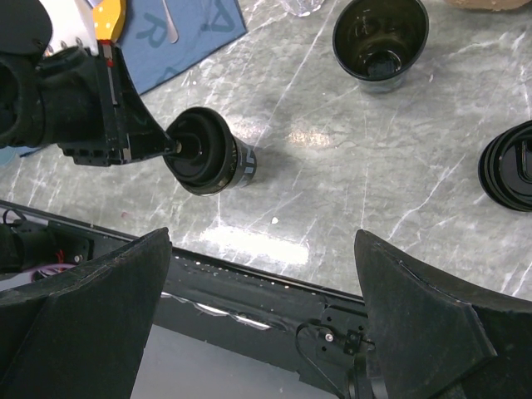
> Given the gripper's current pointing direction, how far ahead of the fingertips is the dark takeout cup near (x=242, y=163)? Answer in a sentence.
The remaining forward travel before the fingers are even with the dark takeout cup near (x=242, y=163) is 198 mm.
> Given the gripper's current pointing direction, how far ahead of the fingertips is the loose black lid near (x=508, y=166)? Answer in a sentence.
The remaining forward travel before the fingers are even with the loose black lid near (x=508, y=166) is 149 mm.
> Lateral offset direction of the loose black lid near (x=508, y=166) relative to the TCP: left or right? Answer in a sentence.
In this image, the loose black lid near (x=508, y=166) sits on the gripper's right.
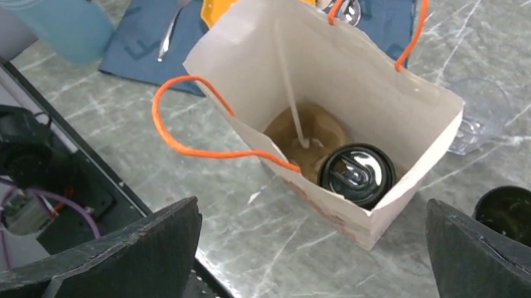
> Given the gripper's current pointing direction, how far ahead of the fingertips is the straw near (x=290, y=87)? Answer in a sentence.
The remaining forward travel before the fingers are even with the straw near (x=290, y=87) is 306 mm.
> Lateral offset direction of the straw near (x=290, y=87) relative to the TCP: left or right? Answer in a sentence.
In this image, the straw near (x=290, y=87) sits on the gripper's left.
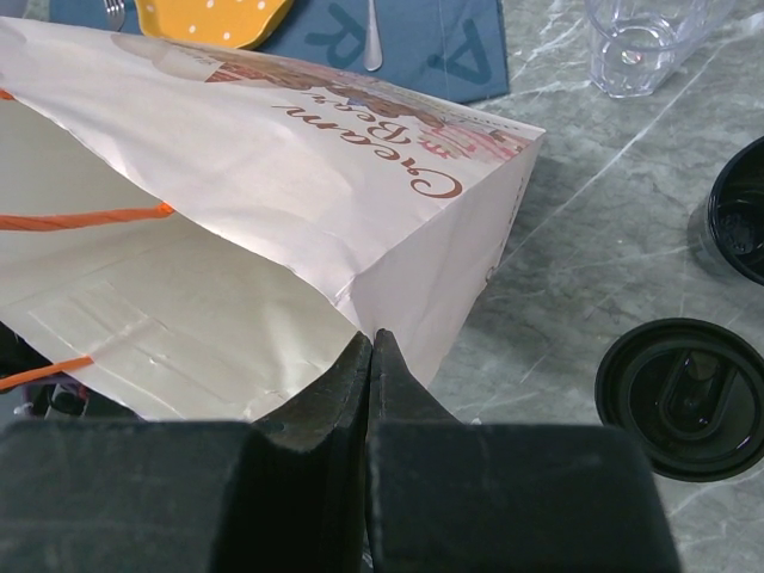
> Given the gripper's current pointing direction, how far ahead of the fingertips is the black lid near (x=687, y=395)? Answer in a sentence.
The remaining forward travel before the fingers are even with the black lid near (x=687, y=395) is 34 mm.
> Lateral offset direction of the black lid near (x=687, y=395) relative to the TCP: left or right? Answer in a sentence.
In this image, the black lid near (x=687, y=395) sits on the gripper's right.
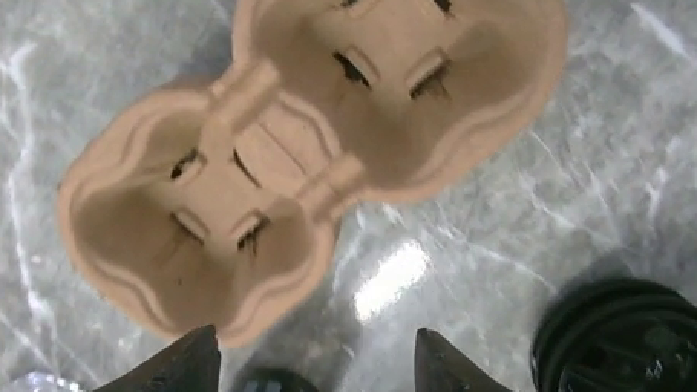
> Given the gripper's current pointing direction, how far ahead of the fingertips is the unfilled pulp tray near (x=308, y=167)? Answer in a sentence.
The remaining forward travel before the fingers are even with the unfilled pulp tray near (x=308, y=167) is 98 mm.
